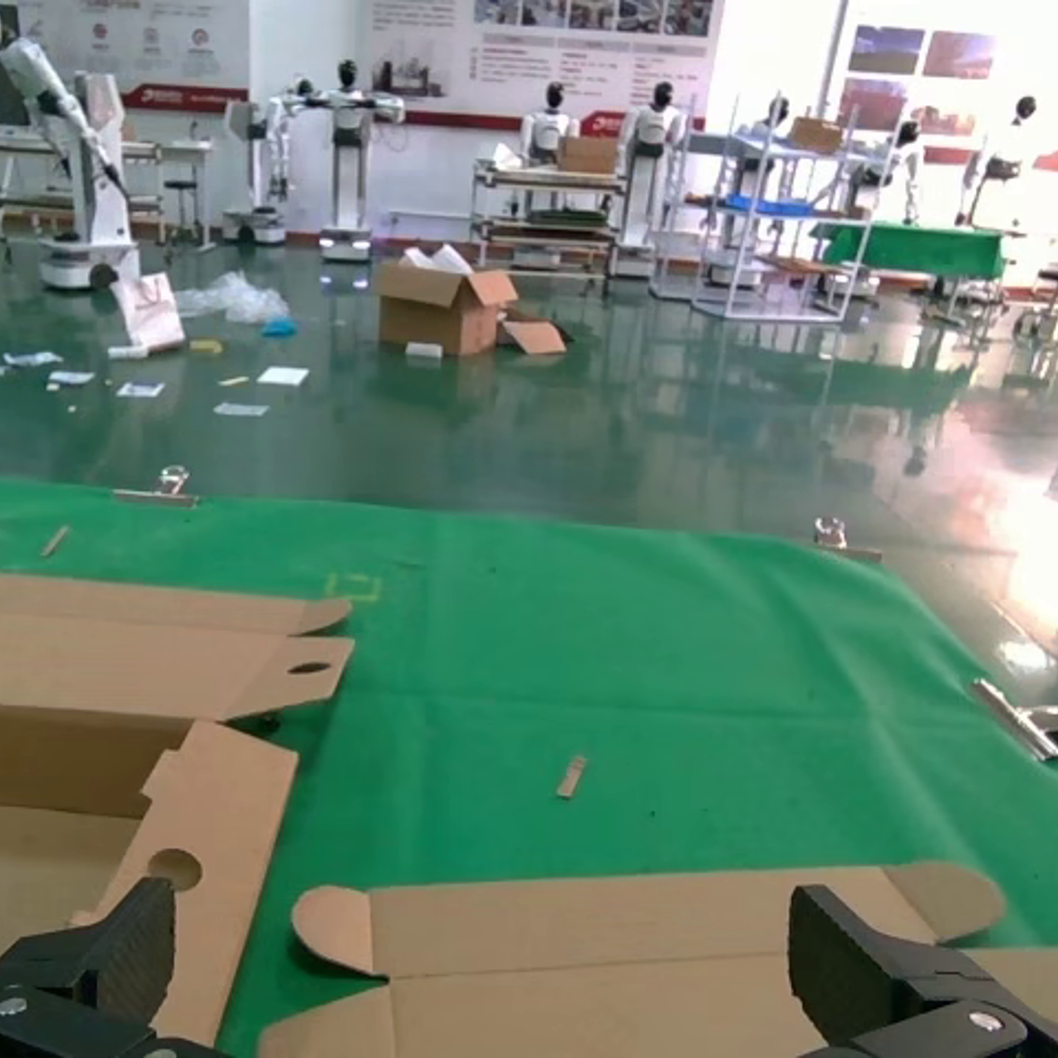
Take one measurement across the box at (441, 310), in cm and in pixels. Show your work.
True span ≈ 57.3 cm
Edges: (381, 305), (498, 316)
Span in pixels = √((498 - 381)² + (316 - 305)²) = 118 px
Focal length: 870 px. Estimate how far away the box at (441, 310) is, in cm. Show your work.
Depth = focal length × true span / span in pixels = 870 × 57.3 / 118 = 422.5 cm
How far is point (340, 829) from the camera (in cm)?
41.8
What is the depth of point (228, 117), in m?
5.77
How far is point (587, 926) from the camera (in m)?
0.37
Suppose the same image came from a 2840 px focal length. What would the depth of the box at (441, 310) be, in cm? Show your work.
Depth = focal length × true span / span in pixels = 2840 × 57.3 / 118 = 1379.1 cm
